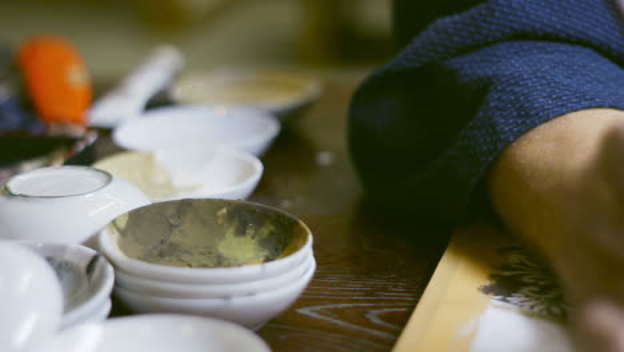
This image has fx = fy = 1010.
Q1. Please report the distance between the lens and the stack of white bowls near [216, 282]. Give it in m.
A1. The camera is 0.421 metres from the stack of white bowls near [216, 282].

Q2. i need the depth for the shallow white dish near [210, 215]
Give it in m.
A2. Around 0.474 metres.

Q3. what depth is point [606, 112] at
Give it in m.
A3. Looks like 0.478 metres.

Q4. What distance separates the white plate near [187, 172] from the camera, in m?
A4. I'd say 0.601 metres.

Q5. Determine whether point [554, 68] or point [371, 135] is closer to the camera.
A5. That would be point [554, 68].

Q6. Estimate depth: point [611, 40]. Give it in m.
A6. The depth is 0.546 metres.

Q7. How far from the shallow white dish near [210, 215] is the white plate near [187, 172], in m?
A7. My estimate is 0.131 metres.

